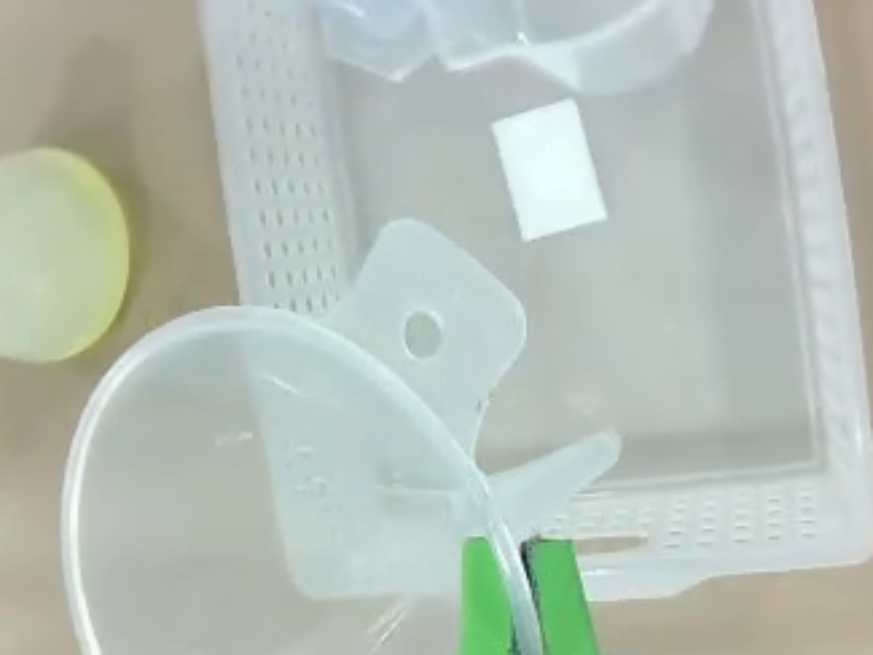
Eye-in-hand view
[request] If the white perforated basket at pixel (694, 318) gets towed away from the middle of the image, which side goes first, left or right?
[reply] right
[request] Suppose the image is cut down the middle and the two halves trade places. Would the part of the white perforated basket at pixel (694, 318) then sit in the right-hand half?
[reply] no
